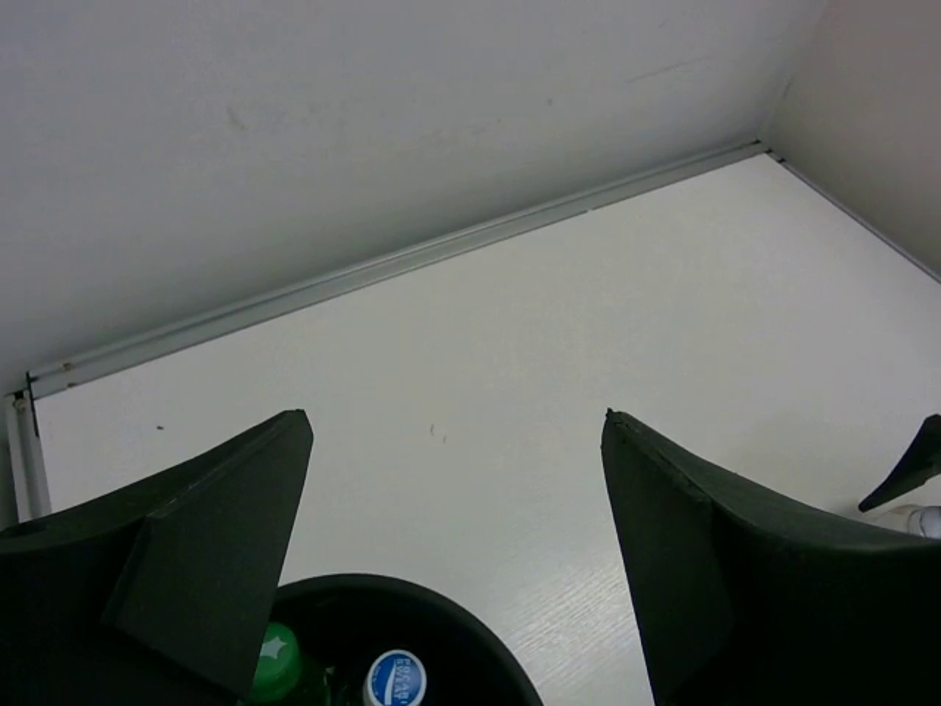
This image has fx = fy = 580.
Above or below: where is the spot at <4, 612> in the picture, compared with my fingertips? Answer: In the picture, the spot at <4, 612> is below the fingertips.
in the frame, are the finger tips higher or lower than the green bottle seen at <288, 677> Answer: The finger tips are higher in the frame.
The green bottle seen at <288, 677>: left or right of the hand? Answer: Left, as far as I can tell.
